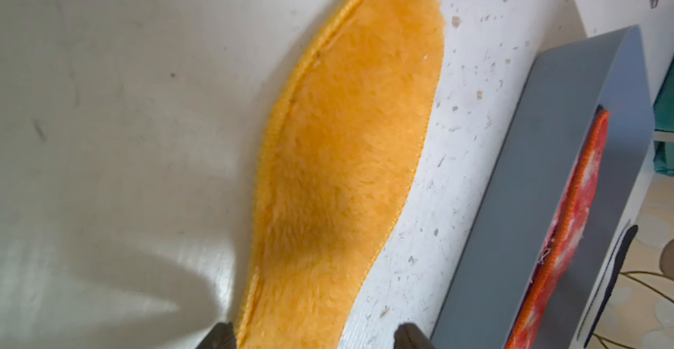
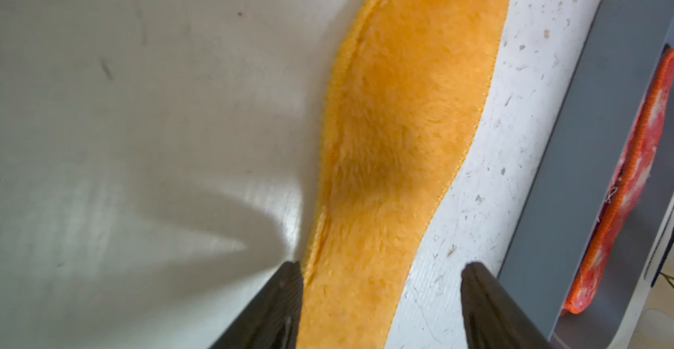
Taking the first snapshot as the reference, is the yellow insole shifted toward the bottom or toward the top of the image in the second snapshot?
toward the top
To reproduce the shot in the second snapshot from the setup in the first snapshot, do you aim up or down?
down
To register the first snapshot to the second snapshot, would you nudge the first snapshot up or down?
up
